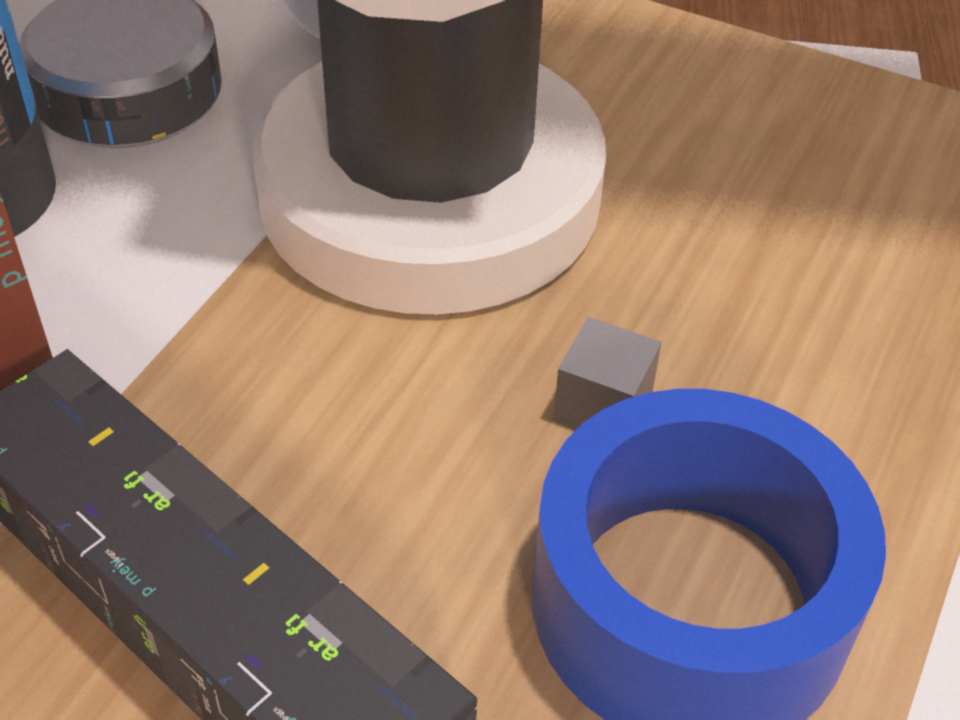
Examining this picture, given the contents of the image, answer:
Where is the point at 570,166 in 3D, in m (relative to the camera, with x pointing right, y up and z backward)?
(0.036, 0.077, -0.532)

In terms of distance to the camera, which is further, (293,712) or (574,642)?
(574,642)

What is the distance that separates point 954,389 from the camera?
504 millimetres

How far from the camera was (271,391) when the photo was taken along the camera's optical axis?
49.6 cm

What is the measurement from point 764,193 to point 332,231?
0.195 m

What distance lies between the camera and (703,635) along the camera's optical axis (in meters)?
0.376

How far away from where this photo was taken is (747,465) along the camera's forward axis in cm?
43.8

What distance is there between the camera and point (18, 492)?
1.352ft

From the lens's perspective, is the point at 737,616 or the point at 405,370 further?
the point at 405,370

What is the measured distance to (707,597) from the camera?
440 millimetres

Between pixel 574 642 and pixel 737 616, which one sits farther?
pixel 737 616

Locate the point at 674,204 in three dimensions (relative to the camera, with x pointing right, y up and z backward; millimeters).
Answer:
(83, 67, -571)

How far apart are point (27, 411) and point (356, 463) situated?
0.113 m

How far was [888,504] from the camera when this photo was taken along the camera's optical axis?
18.41 inches

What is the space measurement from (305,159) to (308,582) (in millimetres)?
202

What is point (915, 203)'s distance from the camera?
0.575 m
